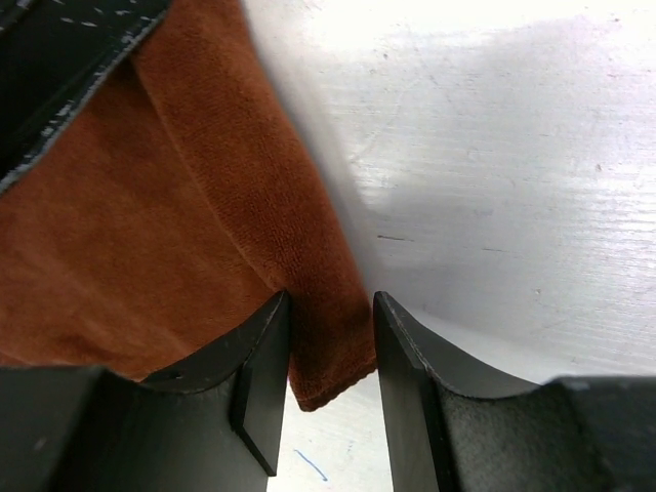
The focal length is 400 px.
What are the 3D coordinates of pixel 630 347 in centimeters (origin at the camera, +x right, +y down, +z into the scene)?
(9.4, 3.1, 12.8)

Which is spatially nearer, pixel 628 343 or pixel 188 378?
pixel 188 378

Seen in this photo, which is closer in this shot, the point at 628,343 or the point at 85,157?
the point at 628,343

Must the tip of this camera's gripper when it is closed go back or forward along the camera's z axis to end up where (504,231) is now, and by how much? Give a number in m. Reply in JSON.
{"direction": "back", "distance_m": 0.020}

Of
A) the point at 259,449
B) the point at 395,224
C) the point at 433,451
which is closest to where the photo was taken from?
the point at 433,451

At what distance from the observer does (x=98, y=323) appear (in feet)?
0.686

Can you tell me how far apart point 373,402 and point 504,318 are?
7.4 centimetres

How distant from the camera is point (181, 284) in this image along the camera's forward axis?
0.182 meters

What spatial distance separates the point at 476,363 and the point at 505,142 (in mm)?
69

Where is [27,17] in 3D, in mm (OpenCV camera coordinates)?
(-80, -61, 104)

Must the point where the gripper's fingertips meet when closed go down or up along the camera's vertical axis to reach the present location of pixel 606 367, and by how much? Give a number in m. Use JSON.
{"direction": "down", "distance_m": 0.021}

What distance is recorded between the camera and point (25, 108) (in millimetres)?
109

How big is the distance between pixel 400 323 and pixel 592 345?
2.83 inches

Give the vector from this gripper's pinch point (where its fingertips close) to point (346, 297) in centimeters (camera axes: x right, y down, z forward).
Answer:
(0.5, -0.1, -0.2)

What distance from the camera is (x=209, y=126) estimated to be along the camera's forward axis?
0.447ft

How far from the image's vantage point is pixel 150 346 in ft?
0.669

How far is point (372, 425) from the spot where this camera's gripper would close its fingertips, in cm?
7.7

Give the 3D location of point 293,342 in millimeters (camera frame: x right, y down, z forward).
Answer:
(-16, 34, 151)

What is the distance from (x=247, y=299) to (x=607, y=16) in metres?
0.150

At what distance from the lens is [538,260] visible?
0.422 feet

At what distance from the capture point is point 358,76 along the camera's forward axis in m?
0.129

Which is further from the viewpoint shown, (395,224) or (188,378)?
(395,224)

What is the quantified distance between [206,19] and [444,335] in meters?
0.138

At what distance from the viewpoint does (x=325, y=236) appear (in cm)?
14.3

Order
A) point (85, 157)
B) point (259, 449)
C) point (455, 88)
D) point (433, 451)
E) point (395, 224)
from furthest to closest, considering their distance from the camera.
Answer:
1. point (85, 157)
2. point (395, 224)
3. point (455, 88)
4. point (259, 449)
5. point (433, 451)

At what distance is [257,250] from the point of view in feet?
0.472

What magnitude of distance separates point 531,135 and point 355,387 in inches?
4.95
